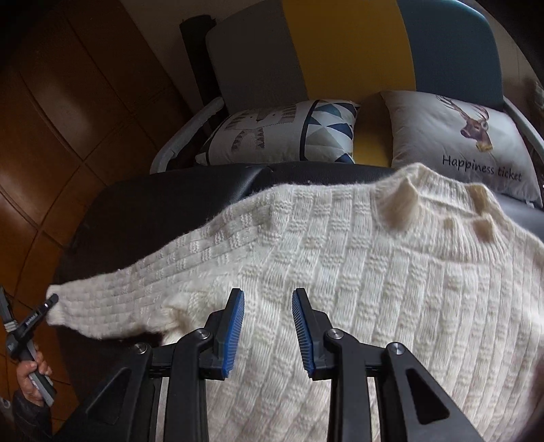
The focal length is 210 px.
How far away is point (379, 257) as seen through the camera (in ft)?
0.505

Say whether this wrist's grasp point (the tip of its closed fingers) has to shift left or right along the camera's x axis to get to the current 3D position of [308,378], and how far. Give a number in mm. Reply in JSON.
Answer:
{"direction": "right", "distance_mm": 29}

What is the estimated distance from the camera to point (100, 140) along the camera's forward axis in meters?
0.699

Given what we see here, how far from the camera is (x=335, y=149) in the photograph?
0.445m

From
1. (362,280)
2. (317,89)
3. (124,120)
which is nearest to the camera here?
(362,280)

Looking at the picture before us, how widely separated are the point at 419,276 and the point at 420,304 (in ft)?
0.073

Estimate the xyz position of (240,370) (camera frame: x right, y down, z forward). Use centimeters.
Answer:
(-2.1, 10.7, 14.3)

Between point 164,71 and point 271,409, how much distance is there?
1569 millimetres

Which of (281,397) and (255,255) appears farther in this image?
(255,255)

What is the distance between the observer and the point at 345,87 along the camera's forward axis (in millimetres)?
519

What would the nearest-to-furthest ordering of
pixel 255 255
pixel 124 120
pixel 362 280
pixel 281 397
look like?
pixel 281 397, pixel 362 280, pixel 255 255, pixel 124 120

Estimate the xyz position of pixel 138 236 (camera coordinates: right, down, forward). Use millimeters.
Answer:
(-239, -1, 335)

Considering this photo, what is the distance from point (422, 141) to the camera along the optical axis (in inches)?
13.73

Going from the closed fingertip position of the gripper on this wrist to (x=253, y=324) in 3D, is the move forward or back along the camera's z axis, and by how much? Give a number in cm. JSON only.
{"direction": "forward", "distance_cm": 3.3}

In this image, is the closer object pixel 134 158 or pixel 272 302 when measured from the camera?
pixel 272 302

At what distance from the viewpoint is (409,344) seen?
0.362 feet

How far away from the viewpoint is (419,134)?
1.158 ft

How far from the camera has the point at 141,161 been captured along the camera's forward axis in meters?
0.962

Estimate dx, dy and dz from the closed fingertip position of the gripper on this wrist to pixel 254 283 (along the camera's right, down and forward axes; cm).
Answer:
(-1.2, 0.3, 5.0)

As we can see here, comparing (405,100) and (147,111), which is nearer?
(405,100)

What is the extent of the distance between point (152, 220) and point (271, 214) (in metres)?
0.258

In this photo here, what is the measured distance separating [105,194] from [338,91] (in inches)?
36.49

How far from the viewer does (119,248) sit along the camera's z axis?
34.6cm

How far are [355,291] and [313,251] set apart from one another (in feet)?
0.169

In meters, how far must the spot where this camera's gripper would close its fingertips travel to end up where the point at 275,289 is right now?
0.044

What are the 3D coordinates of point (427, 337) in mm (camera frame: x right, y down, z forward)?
(118, 74, 106)

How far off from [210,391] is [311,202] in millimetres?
201
